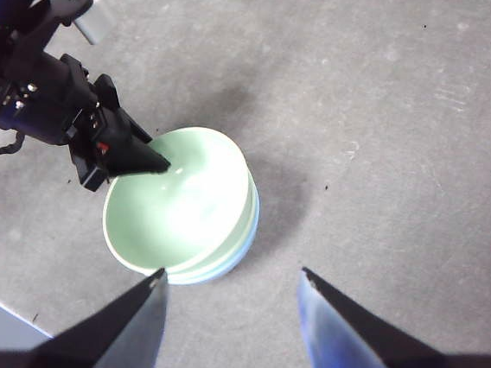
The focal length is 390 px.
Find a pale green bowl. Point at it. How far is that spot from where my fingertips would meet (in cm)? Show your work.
Where the fingertips would meet: at (233, 277), depth ≈ 13.4 cm
Pale green bowl: at (180, 220), depth ≈ 37.3 cm
Ahead = object depth - fingertip depth = 37.3 - 13.4 = 23.9 cm
Right of the fingertips ≈ -5.2 cm
Down from the fingertips ≈ -0.8 cm
Total distance = √(ahead² + right² + down²) = √(23.9² + (-5.2)² + (-0.8)²) = 24.5 cm
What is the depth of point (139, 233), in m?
0.353
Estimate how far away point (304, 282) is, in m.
0.124
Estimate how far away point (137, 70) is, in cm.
52.1
